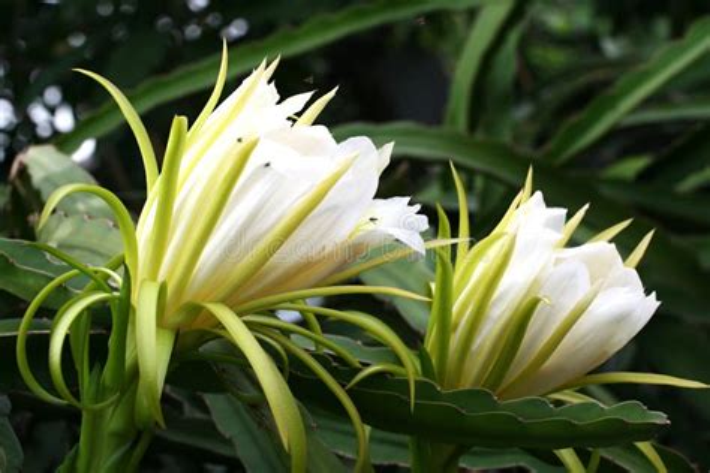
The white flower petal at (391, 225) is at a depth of 892 millimeters.
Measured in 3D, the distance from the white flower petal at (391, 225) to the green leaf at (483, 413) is 106 millimeters.
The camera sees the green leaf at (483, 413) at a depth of 905 millimeters.
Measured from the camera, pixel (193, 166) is 887 millimeters away.
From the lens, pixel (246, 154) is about 850 millimeters away.
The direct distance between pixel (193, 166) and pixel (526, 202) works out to 182 millimeters.
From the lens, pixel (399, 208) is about 898 millimeters away.
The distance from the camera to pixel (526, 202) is 951 millimeters.
